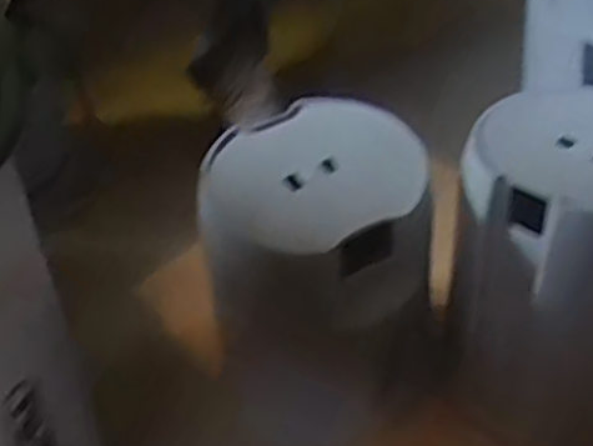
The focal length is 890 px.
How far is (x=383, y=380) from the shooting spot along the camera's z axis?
93.3 centimetres

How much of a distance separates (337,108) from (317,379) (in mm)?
294

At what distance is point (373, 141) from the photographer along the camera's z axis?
91.6 centimetres

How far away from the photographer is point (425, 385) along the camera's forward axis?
951mm

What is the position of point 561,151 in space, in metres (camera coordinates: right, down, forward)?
(0.263, -0.070, 0.882)

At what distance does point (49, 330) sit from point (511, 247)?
557 millimetres

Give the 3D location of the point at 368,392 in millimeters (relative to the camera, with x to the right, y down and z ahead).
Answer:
(78, 182, 944)

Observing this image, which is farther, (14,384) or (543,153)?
(543,153)

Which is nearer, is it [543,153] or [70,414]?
[70,414]

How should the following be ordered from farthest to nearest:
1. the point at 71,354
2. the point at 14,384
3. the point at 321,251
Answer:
the point at 321,251 → the point at 71,354 → the point at 14,384

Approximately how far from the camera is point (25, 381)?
0.436 meters

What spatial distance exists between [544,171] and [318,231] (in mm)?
225

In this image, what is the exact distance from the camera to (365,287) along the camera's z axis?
87.8 centimetres

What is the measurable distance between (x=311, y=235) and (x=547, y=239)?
0.228 meters

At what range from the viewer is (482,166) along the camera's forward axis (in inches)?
34.37

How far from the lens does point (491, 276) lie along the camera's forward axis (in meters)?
0.955

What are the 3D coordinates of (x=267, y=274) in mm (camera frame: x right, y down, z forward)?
(-28, 51, 871)

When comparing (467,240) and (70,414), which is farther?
(467,240)

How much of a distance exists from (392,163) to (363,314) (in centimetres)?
15.6

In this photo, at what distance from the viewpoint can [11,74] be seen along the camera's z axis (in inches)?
16.64

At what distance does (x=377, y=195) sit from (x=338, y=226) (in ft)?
0.165

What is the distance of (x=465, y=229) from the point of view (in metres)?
0.915

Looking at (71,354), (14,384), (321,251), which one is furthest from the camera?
(321,251)
